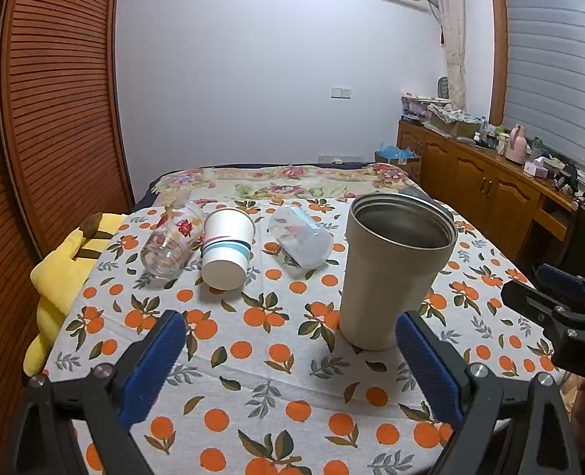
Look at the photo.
Seen from the camera, the yellow cloth at (61, 267) lies further off than the orange-print tablecloth at (277, 385) by about 19 centimeters.
Seen from the camera, the surface at (302, 135) lies further off than the cream metal tumbler at (393, 271) by about 200 centimeters.
Seen from the camera, the surface at (127, 241) lies further off than the surface at (421, 203) by about 16 centimeters.
Seen from the camera, the surface at (371, 445) lies further off than the surface at (442, 358) by about 9 centimeters.
The surface at (328, 385) sits 21 centimeters from the camera.
The estimated distance from the yellow cloth at (61, 267) to the orange-print tablecloth at (277, 385) is 50 centimeters.
The surface at (278, 197) appears at a camera distance of 117 centimeters.
